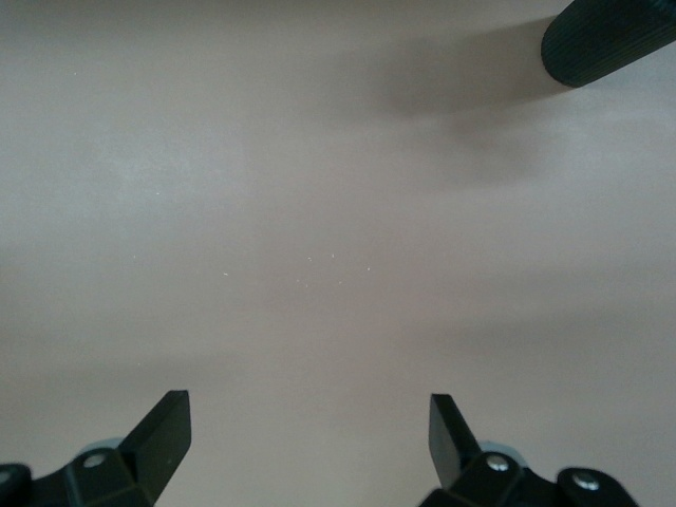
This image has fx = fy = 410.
point (331, 463) observed depth ... 60.7 cm.
point (621, 131) observed depth ... 53.3 cm.
point (592, 358) observed depth ... 57.5 cm.
point (284, 132) observed depth ... 54.3 cm.
point (12, 165) observed depth ... 55.8 cm.
